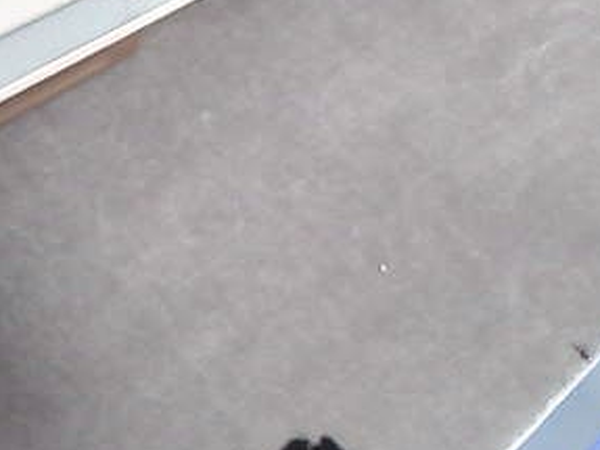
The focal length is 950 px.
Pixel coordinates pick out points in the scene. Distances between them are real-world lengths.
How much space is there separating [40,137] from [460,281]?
191 mm

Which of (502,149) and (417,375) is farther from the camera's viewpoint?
(502,149)

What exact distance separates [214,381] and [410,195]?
130mm

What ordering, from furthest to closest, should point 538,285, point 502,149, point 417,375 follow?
point 502,149
point 538,285
point 417,375

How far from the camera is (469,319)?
16.34 inches

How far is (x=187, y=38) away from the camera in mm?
436

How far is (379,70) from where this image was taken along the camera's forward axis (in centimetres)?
46.0

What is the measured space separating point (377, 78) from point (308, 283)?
115 mm

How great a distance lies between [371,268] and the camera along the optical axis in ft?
1.35

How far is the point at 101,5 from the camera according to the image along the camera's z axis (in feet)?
1.24

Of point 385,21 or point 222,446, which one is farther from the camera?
point 385,21

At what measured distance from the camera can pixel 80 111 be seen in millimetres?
405

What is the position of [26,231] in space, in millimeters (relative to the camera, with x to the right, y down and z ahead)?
(-108, 3, 376)

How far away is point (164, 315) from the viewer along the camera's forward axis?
377mm

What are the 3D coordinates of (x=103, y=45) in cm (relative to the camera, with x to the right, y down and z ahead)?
(-7.6, -7.0, 37.4)

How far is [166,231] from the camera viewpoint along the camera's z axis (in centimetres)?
39.3

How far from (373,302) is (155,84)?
135mm

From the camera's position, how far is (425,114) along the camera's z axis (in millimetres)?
457

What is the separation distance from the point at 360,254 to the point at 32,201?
13.9 centimetres

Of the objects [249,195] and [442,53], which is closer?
[249,195]

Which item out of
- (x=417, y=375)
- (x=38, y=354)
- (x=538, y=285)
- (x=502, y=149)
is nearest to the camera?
(x=38, y=354)

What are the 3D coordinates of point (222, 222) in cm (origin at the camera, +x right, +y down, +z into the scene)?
(-3.3, -0.1, 40.2)

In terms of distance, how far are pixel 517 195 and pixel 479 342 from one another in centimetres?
8.0
